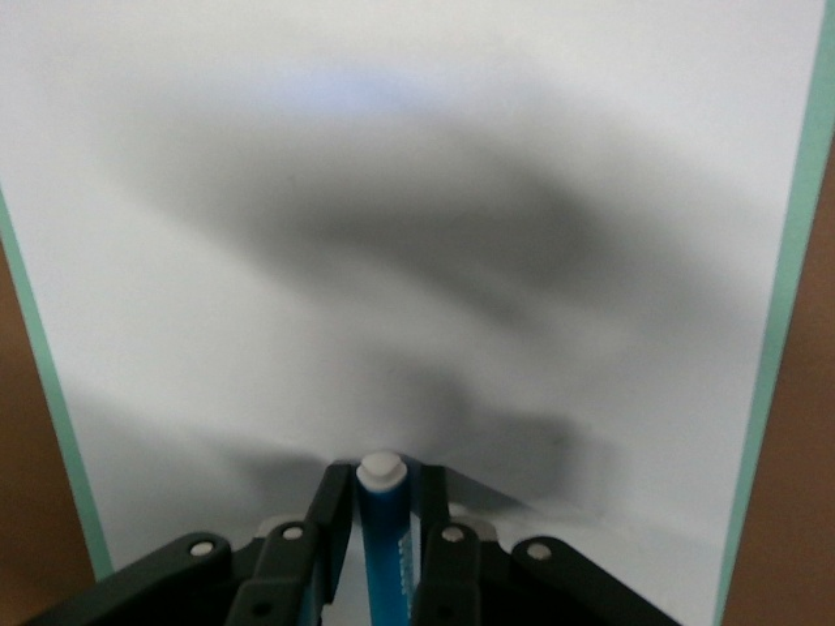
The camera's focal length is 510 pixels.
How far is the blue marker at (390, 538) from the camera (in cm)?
15.6
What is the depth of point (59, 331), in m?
0.157
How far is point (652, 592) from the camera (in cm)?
16.3
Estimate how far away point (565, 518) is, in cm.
15.7
